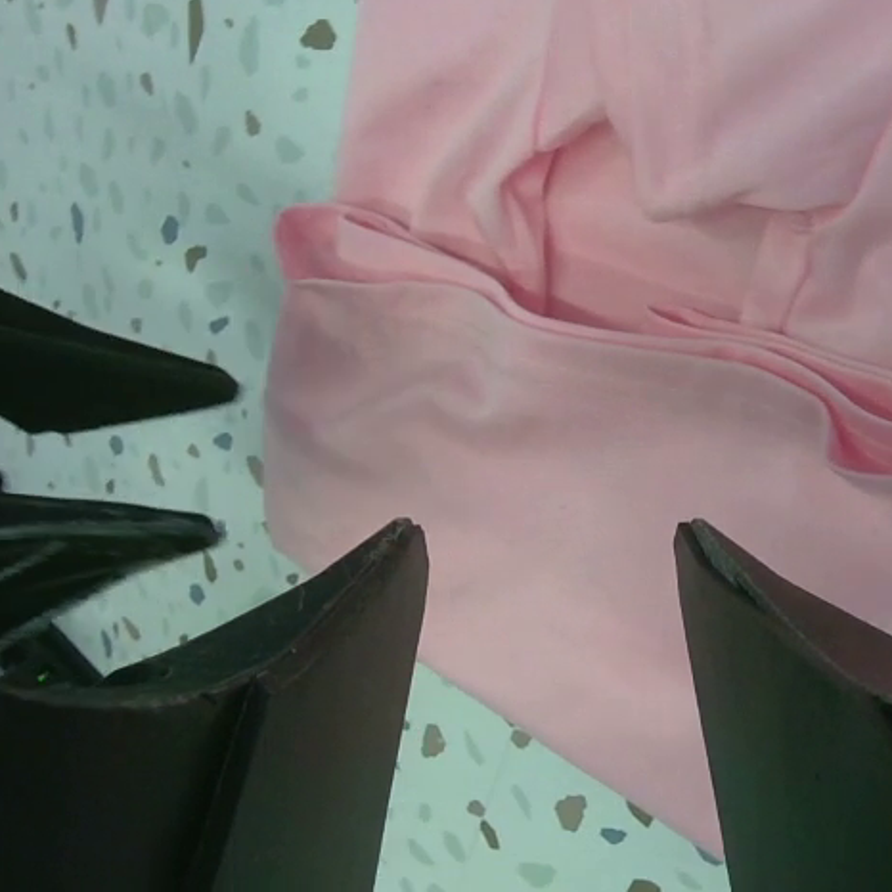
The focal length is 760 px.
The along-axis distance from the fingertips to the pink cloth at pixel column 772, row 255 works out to 8 centimetres.
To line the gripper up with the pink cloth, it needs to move 6 centimetres to the right.
